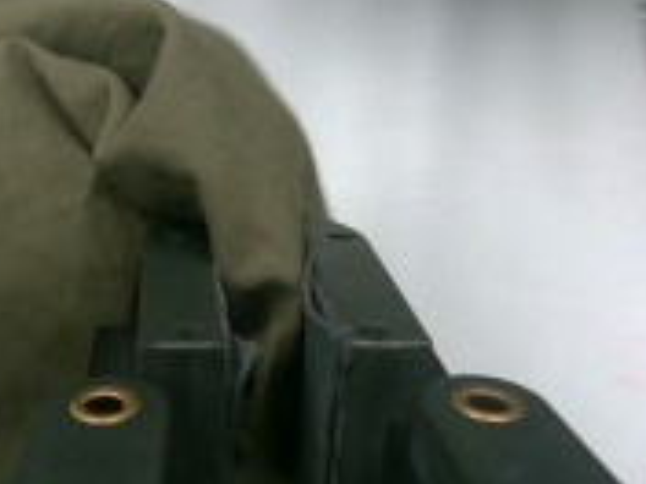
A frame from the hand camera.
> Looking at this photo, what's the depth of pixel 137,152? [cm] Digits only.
11.0
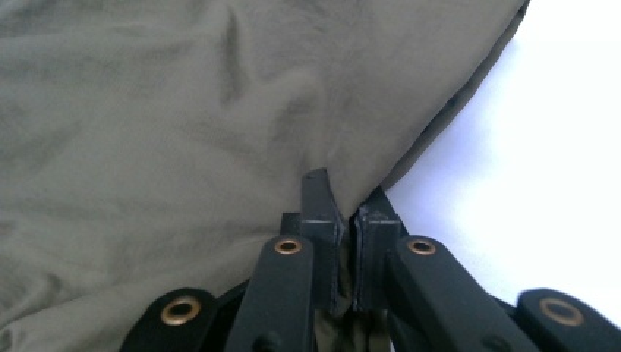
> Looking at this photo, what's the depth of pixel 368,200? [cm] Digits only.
8.8
